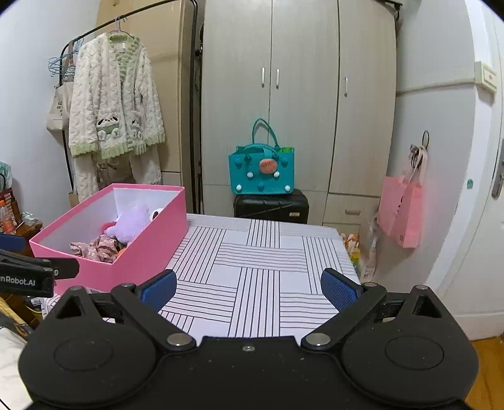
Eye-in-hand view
After the blue pack and the lilac plush trade places, the blue pack ends up on which side of where it started in the image, left or right?

left

If a hook dragged the lilac plush horizontally until it reached the nearer side edge of the picture, would it move right or left?

left

If the lens is focused on the blue pack, should I tell the photographer to turn the focus farther or nearer to sharpen the lilac plush?

nearer

